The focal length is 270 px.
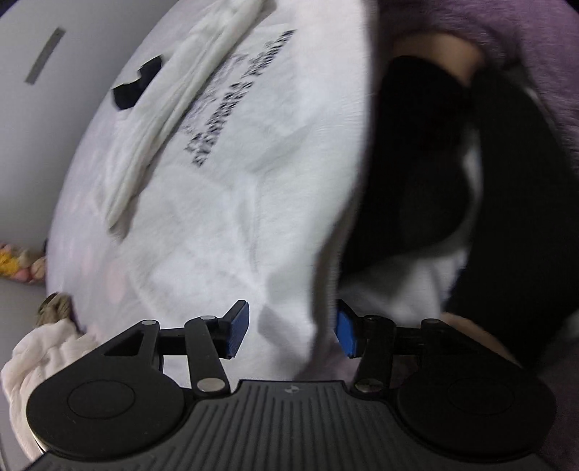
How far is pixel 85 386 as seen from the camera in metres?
0.048

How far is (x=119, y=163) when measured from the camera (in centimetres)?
36.3

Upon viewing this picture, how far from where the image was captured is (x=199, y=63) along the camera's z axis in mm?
318

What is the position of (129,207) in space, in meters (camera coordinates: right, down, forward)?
(-0.238, -0.058, 0.354)

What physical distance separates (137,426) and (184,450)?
0.012m

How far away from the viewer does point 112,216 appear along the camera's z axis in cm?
32.7

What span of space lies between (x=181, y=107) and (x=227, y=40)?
11.8 cm

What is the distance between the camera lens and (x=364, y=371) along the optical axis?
0.069 m

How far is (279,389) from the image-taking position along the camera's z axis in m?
0.061

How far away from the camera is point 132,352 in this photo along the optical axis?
0.259 ft

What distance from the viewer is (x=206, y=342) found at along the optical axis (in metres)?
0.086

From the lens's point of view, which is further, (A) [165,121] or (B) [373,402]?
(A) [165,121]

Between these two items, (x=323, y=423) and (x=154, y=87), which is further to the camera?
(x=154, y=87)

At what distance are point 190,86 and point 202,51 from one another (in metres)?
0.081

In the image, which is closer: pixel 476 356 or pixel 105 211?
pixel 476 356

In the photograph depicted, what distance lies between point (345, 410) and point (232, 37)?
42.0 cm

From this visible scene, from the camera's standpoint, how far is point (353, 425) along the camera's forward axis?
0.047 meters

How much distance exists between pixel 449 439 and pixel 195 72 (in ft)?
1.418

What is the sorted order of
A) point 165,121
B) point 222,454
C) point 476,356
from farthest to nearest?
point 165,121 > point 476,356 > point 222,454

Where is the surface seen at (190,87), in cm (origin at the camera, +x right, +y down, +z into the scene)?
(-13.7, -21.9, 31.2)

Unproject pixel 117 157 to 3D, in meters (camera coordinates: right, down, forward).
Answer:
(-0.292, -0.151, 0.378)

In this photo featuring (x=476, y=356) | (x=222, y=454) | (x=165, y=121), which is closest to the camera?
(x=222, y=454)

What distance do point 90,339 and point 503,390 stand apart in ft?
1.657
